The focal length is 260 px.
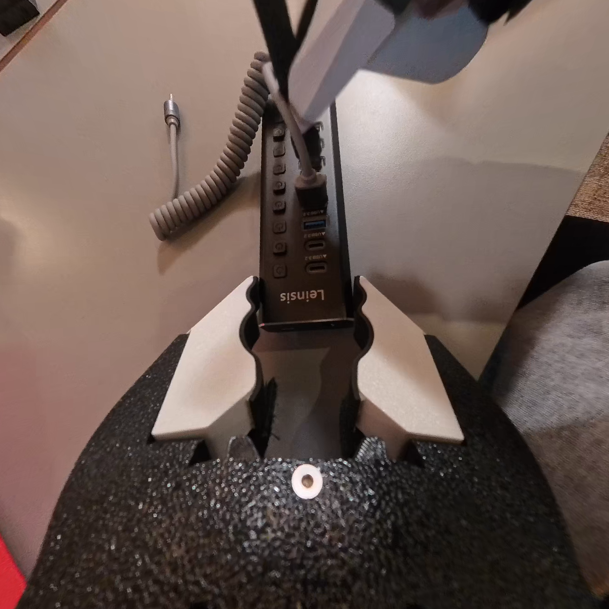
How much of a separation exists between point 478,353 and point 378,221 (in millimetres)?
94

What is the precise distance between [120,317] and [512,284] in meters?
0.247

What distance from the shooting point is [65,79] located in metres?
0.275

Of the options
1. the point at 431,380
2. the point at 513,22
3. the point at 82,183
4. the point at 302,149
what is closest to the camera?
the point at 431,380

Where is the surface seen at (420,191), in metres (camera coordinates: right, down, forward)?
(0.074, -0.072, 0.162)

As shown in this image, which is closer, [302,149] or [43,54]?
[302,149]

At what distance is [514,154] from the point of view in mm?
156

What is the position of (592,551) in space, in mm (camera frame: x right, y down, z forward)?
(127, 109, 113)

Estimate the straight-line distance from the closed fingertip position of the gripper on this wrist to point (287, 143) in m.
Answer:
0.090

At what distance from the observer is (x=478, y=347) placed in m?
0.133

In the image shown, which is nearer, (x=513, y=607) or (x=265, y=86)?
(x=513, y=607)

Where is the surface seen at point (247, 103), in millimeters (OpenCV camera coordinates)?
(-37, -130, 165)

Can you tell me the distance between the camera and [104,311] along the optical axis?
0.605 ft

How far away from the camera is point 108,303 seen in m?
0.186

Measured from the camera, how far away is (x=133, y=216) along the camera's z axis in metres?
0.204

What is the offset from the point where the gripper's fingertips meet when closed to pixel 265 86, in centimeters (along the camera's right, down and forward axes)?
(-2.5, -12.5, 1.1)

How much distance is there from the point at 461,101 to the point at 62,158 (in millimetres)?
340

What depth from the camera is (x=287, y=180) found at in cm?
15.6

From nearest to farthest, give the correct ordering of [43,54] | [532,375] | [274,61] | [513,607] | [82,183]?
[513,607] < [274,61] < [532,375] < [82,183] < [43,54]

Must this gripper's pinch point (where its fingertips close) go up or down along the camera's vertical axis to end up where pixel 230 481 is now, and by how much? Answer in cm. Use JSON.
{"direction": "down", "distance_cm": 4.9}

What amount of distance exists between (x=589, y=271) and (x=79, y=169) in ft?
1.374

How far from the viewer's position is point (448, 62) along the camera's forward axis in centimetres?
9.7

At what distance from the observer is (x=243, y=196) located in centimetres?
18.8

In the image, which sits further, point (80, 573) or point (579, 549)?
point (579, 549)

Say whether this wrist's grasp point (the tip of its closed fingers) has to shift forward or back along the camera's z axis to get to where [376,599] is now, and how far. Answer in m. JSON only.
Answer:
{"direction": "back", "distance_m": 0.115}

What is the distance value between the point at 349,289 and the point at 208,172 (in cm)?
15.3

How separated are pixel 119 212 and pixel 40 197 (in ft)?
0.310
